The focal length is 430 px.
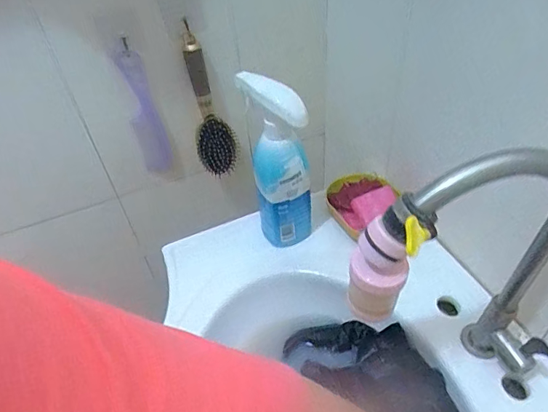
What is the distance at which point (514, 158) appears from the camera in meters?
0.282

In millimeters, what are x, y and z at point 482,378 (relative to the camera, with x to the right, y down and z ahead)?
(224, 185, 463)

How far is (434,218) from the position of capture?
292mm

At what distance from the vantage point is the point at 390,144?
84.3cm

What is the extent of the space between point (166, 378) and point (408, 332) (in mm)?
402

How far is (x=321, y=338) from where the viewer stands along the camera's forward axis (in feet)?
1.860

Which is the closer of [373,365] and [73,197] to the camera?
[373,365]

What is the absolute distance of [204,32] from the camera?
640 millimetres

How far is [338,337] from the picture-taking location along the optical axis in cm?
56.3

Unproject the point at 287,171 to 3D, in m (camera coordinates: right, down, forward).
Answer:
(0.016, -0.041, 0.517)

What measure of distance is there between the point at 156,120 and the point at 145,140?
0.037 metres

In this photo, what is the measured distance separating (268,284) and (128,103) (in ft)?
1.125

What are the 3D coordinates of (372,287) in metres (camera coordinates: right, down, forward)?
(0.074, 0.061, 0.324)

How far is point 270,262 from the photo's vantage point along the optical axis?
1.954 ft

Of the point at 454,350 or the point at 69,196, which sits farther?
the point at 69,196

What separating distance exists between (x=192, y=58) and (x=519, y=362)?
1.803 ft

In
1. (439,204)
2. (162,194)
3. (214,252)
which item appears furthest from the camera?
(162,194)

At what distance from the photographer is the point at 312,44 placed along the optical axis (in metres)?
0.715

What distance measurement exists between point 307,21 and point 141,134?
320 millimetres

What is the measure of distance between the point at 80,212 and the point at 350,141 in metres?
0.514

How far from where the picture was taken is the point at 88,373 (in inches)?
5.48

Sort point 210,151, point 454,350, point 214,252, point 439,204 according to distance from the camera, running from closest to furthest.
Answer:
point 439,204 → point 454,350 → point 214,252 → point 210,151
